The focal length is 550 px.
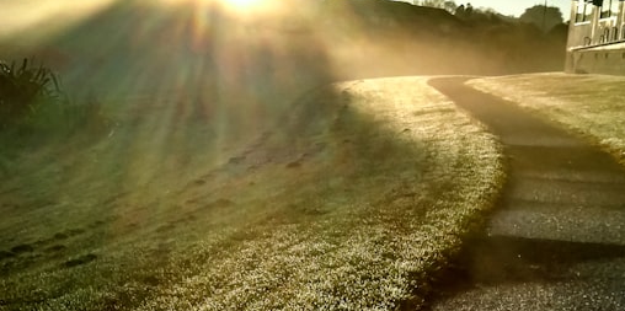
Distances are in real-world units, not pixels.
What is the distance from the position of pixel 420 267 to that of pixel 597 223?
7.93ft

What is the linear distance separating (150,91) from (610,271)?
2287 cm

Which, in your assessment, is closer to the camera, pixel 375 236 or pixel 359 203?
pixel 375 236

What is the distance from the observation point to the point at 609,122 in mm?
12685

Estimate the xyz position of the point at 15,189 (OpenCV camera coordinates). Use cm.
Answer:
(-536, 62, 956)

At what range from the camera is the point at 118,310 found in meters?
4.04

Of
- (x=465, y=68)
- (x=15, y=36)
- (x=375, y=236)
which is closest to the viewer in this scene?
(x=375, y=236)

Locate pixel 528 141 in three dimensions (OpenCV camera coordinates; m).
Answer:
(4.22, -0.28, 11.00)

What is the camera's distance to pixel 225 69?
3713 cm

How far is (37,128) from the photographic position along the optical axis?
12961 millimetres

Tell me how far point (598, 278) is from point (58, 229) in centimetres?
612

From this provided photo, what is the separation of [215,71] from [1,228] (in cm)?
2933

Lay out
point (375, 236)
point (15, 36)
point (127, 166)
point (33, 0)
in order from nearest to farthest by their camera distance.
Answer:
point (375, 236) < point (127, 166) < point (15, 36) < point (33, 0)

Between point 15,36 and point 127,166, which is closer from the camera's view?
point 127,166

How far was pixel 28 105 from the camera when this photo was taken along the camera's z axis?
13.1 metres

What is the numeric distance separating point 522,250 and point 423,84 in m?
22.0

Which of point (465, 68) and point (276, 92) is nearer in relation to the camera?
point (276, 92)

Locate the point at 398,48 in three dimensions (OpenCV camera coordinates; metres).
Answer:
(8.75, -11.15, 56.78)

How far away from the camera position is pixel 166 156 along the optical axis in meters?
12.9

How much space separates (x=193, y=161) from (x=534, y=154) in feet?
23.4

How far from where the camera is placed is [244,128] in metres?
17.3

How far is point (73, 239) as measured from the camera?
21.3 ft

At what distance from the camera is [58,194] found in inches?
364
